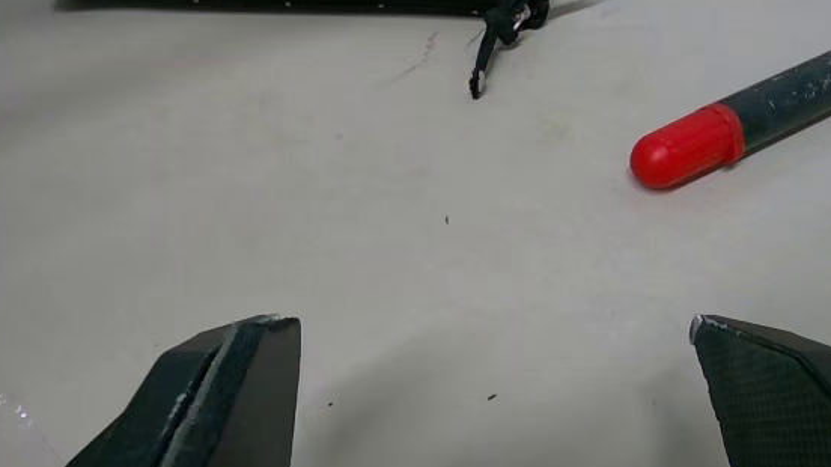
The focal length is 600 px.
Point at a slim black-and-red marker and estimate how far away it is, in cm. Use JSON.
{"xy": [712, 137], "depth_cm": 16.6}
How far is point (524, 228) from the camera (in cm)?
16.0
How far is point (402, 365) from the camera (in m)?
0.136
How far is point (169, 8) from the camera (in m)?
0.239
